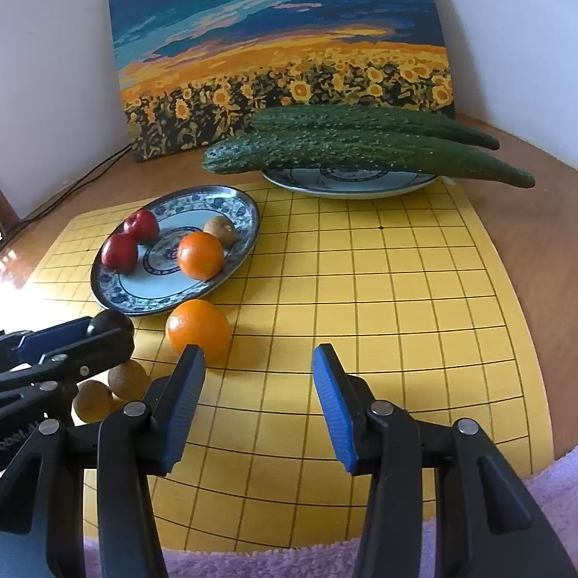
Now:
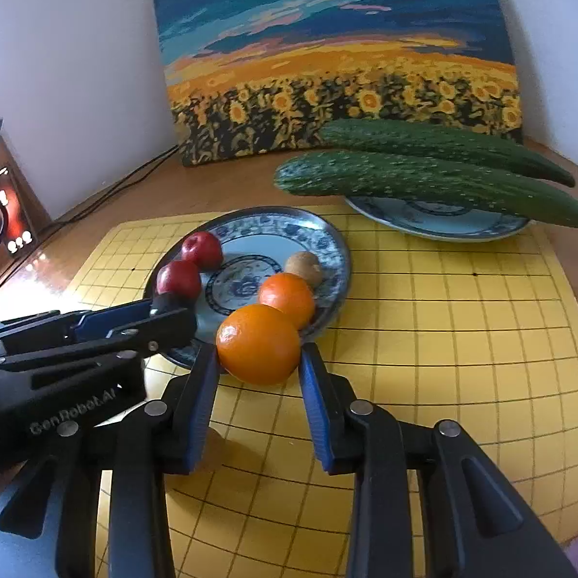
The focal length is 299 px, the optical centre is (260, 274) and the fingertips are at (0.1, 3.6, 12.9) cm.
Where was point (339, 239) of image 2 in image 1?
[251, 205]
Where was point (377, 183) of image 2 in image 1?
[284, 155]
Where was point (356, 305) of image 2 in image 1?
[265, 258]
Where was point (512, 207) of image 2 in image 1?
[413, 164]
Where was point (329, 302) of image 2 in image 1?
[239, 255]
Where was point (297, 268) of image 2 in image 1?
[212, 228]
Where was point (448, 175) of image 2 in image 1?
[348, 142]
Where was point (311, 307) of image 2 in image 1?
[222, 260]
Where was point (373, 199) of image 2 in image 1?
[290, 173]
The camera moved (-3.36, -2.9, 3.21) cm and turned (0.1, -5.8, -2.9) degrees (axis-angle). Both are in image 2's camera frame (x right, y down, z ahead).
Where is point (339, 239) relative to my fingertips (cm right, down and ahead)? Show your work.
Same point in image 1: (251, 205)
Lens distortion: small
Without the rotation = (251, 205) rotated by (-0.1, 5.8, 2.9) degrees = (285, 206)
Parallax in x = 285 - 339 = -54 px
Pixels from centre = 285 - 260 = 25 px
Depth = (focal length × move right - pixels from centre × move ahead) / parallax = (299 × (-3.36) - 25 × 3.21) / (-54) = (-1004.64 - 80.25) / (-54) = -1084.89 / (-54) = 20.1 cm
Right of the camera = (x - centre x) × depth / focal length = (339 - 260) × 20.1 / 299 = 5.3 cm
Down from the camera = (y - centre y) × depth / focal length = (239 - 274) × 20.1 / 299 = -2.4 cm
From the fingertips = (right, down, depth) - fingertips = (5.3, -2.4, 20.1) - (0.1, 3.6, 12.9) = (5.2, -6.0, 7.2) cm
If I closed now, would that point be between the fingertips? no
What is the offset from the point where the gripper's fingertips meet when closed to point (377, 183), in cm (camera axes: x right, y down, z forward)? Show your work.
Same point in image 1: (284, 155)
Lens distortion: too large to triangulate
Depth ≈ 18.7 cm
Right of the camera ≈ 8.0 cm
Down from the camera ≈ -6.3 cm
From the fingertips = (right, down, depth) - fingertips = (8.0, -6.3, 18.7) - (0.1, 3.6, 12.9) = (7.9, -9.9, 5.8) cm
If I closed now, would that point be between the fingertips? no
